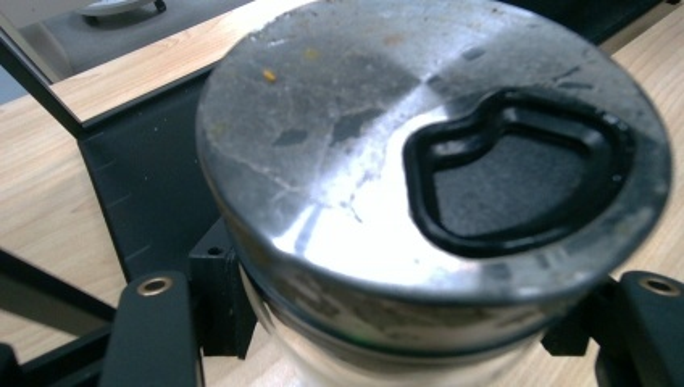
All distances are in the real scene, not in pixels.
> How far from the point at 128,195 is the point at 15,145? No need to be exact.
134 millimetres
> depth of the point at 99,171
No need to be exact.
229 millimetres
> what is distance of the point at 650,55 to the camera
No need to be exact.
253 millimetres
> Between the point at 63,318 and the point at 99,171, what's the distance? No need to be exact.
162 millimetres
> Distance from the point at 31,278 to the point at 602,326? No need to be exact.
130 millimetres
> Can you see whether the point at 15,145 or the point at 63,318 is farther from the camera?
the point at 15,145
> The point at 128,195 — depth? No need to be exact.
216 millimetres
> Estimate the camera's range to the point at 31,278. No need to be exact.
88 millimetres
